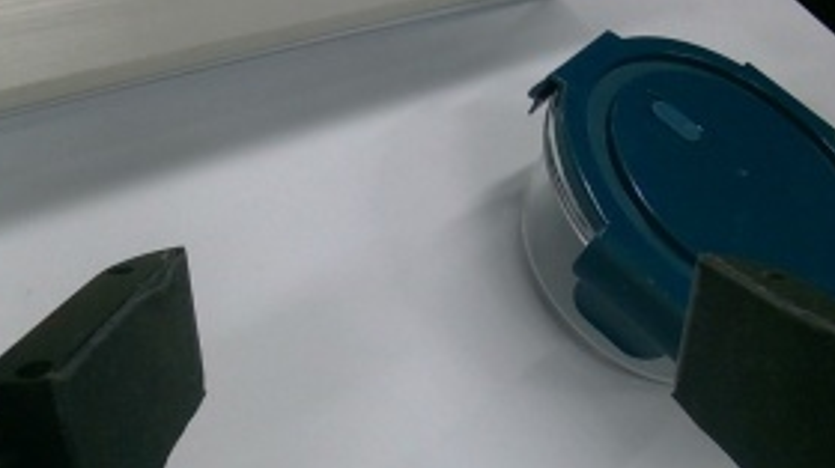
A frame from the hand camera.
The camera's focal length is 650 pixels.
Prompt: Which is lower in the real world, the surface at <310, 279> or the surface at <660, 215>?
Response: The surface at <310, 279>

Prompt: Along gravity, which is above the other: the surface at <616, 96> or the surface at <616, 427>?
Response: The surface at <616, 96>

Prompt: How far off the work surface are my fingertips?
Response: 11.8 cm

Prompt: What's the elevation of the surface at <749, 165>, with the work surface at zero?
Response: 7.0 cm

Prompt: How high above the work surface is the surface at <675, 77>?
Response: 7.0 cm

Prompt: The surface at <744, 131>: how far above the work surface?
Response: 7.0 cm

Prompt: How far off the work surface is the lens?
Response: 20.8 cm

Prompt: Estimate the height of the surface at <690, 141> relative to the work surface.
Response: 7.0 cm

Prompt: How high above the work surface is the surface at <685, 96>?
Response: 7.0 cm

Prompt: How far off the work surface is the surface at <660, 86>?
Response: 7.0 cm

